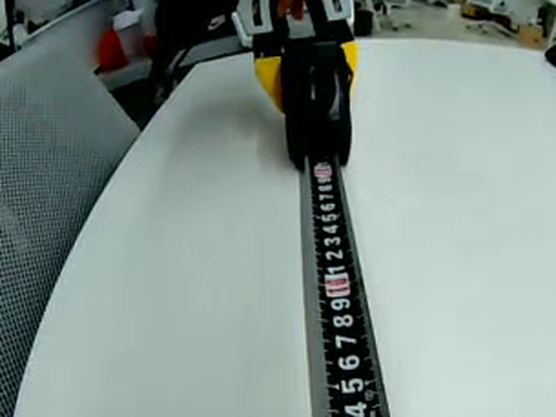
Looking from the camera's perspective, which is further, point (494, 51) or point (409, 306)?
point (494, 51)

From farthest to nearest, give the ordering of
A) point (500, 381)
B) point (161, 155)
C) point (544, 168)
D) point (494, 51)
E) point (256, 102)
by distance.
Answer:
point (494, 51), point (256, 102), point (161, 155), point (544, 168), point (500, 381)

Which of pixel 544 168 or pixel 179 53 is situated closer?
pixel 544 168

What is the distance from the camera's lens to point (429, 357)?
0.469 feet

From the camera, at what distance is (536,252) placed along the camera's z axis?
0.585 ft

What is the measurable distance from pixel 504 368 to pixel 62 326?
9.25 inches

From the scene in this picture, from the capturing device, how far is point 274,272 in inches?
7.81

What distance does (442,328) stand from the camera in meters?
0.15

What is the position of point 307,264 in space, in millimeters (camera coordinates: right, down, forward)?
(15, 29, 194)

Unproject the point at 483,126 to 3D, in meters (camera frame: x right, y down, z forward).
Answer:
(0.173, -0.080, 0.300)

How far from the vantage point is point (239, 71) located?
20.46 inches

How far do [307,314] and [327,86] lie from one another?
150 mm

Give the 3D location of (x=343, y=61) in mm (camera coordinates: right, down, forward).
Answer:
(40, -104, 253)

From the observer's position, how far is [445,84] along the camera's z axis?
1.280 ft

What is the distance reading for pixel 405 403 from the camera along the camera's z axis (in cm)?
12.9

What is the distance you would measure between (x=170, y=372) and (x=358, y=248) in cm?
11.5

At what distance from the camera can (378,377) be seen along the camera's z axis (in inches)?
5.16

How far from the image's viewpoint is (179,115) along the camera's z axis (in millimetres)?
420

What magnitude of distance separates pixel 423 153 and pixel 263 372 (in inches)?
7.81

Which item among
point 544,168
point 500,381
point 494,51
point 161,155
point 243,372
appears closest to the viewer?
point 500,381

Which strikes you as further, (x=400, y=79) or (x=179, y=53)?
(x=179, y=53)

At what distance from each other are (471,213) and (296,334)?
12.8 cm

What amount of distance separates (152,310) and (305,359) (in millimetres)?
89
